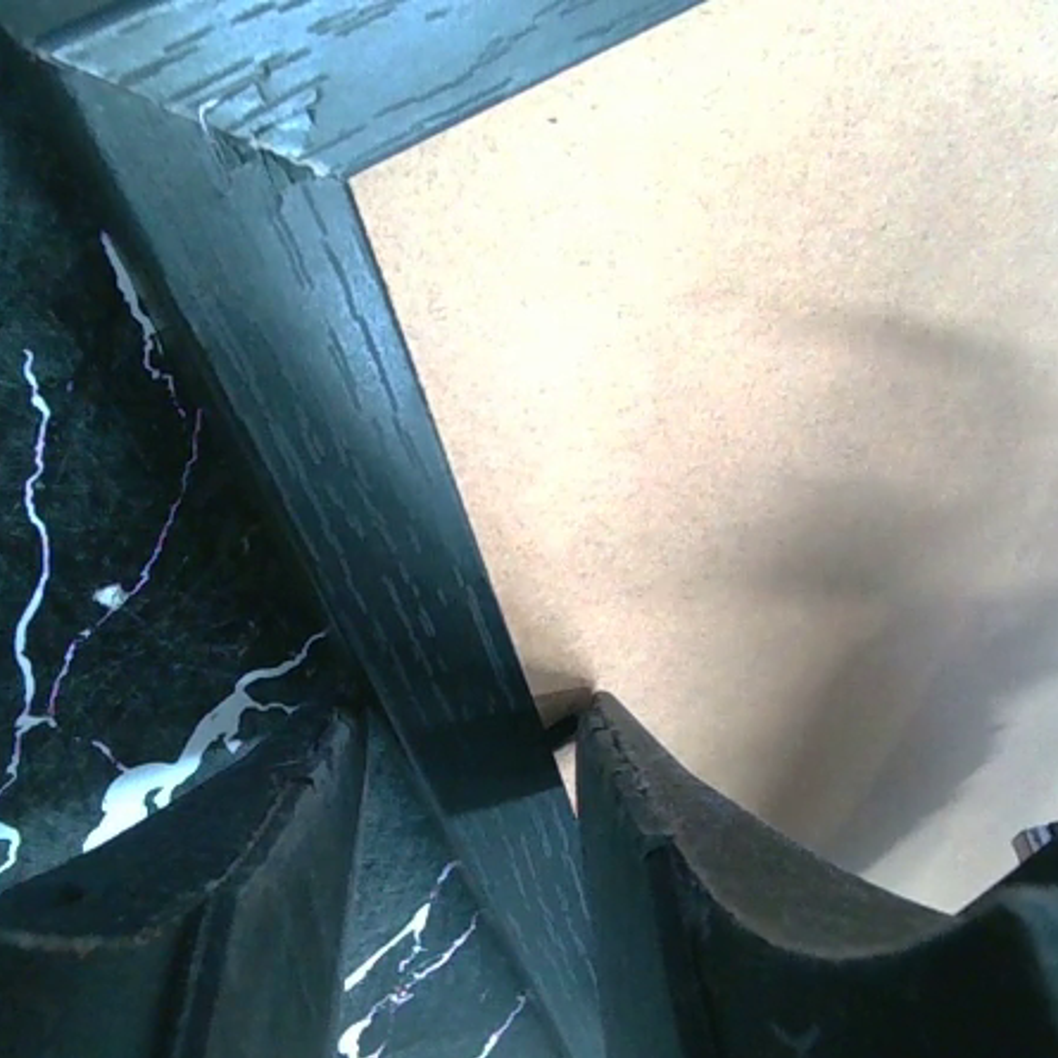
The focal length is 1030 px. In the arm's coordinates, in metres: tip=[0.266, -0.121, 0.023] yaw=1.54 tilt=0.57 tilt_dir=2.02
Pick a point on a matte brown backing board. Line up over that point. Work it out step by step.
Matte brown backing board: at (921, 334)
Going straight down, the gripper lands at: (467, 702)
Offset right in the picture ~ 0.073 m
Offset up in the picture ~ 0.044 m
Picture right, in the arm's axes = (cos(yaw), sin(yaw)) = (cos(1.54), sin(1.54)) = (0.031, 1.000)
Picture up, in the arm's axes = (-sin(yaw), cos(yaw)) = (-1.000, 0.031)
Move = offset right * picture right + offset up * picture up = 0.073 * (0.031, 1.000) + 0.044 * (-1.000, 0.031) = (-0.042, 0.074) m
Target = tip + move = (0.266, -0.121) + (-0.042, 0.074) = (0.224, -0.047) m
Length of the move = sqrt((-0.042)**2 + 0.074**2) = 0.085 m
Lined up already (within 0.02 m)? 0.085 >= 0.02, so no
